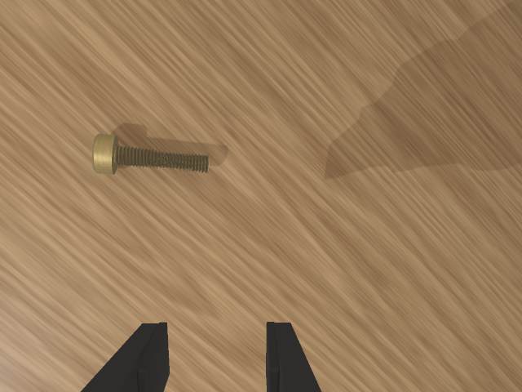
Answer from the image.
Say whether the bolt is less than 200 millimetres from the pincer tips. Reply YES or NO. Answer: YES
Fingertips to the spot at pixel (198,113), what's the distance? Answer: 162 millimetres
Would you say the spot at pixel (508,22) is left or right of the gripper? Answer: right
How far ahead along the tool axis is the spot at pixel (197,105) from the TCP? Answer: 145 millimetres
